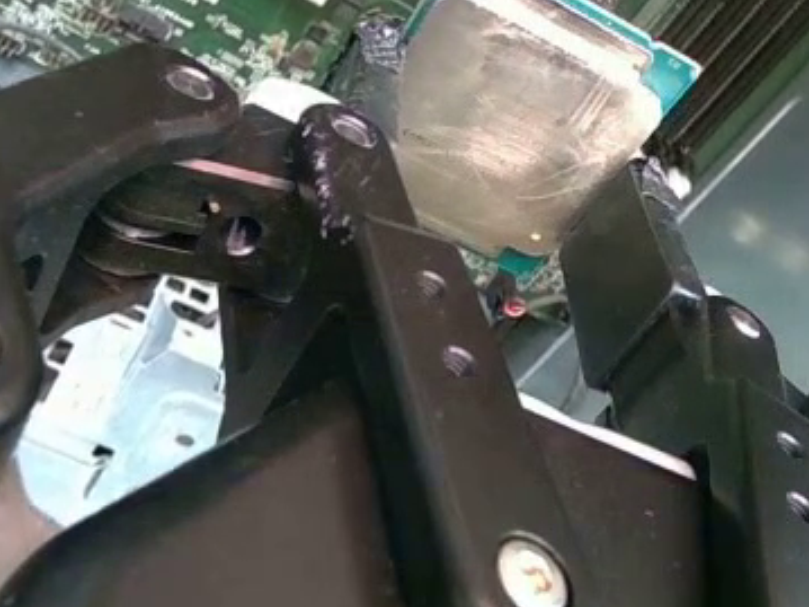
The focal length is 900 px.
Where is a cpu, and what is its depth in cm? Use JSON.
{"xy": [539, 109], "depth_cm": 14.3}
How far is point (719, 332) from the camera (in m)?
0.12
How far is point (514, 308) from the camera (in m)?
0.33
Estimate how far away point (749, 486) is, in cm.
8.4
